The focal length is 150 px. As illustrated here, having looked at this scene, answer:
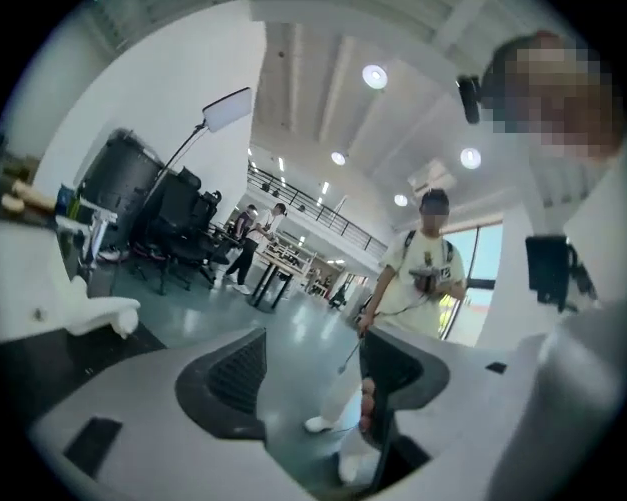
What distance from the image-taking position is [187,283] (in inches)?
57.85

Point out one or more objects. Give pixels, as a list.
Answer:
- soap dish (97, 315)

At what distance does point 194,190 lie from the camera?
1546 millimetres

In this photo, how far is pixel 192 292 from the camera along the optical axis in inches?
58.39

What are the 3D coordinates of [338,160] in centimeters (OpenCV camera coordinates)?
(97.7, -355.4, 541.2)

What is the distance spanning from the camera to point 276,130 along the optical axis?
21.615 ft

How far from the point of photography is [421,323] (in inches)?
25.81

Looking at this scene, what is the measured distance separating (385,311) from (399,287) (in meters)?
0.164

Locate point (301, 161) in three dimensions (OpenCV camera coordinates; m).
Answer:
(-0.609, -4.492, 6.979)

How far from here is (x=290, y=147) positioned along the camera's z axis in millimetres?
6827

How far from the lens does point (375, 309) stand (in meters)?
0.884

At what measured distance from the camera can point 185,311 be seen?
111.5 cm

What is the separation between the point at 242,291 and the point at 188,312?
1.396 m
